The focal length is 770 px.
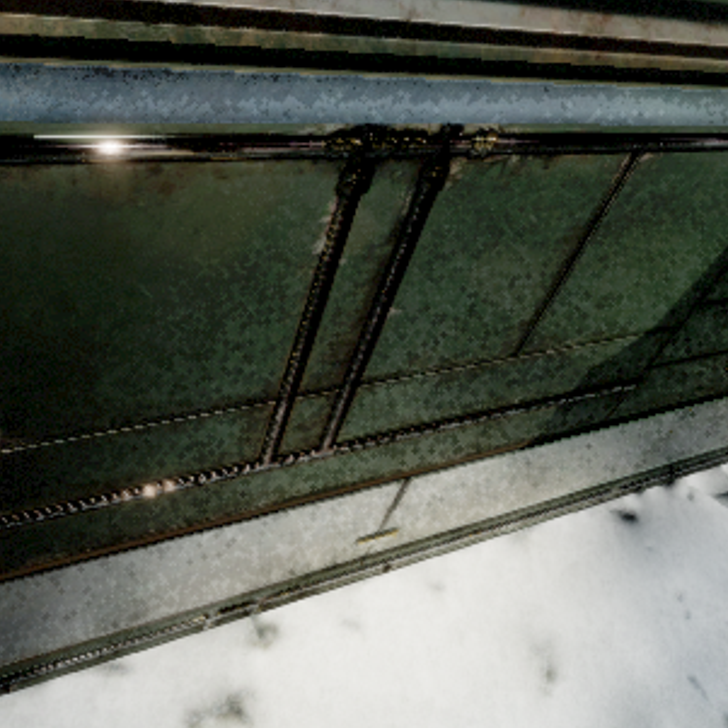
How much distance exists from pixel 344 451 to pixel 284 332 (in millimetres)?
864

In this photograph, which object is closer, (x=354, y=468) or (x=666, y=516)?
(x=354, y=468)

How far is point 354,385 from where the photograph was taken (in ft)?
8.76

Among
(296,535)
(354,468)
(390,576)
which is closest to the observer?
(354,468)

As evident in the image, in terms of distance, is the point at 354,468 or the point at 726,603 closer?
the point at 354,468

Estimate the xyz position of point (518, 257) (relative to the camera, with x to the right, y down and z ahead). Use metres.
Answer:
(0.50, -0.35, 2.43)

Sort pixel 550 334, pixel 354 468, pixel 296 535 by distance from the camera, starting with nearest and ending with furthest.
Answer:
pixel 550 334, pixel 354 468, pixel 296 535

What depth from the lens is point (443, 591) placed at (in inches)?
172

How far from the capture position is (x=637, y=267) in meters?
2.77

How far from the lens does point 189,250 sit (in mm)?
1877

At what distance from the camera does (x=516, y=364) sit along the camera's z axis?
301 cm

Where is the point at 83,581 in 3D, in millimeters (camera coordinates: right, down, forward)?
(-1005, 758, 3038)

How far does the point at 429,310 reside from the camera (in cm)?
248

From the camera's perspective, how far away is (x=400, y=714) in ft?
13.0

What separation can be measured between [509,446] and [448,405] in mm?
696

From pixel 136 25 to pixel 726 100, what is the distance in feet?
6.13

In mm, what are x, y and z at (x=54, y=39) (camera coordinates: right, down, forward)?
(-654, -693, 1603)

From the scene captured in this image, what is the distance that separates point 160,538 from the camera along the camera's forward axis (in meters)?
3.00

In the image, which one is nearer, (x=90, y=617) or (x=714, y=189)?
(x=714, y=189)

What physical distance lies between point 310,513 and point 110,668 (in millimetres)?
1199

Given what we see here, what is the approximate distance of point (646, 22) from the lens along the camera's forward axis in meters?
2.33

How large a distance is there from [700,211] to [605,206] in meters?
0.49

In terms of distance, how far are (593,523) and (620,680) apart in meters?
0.88
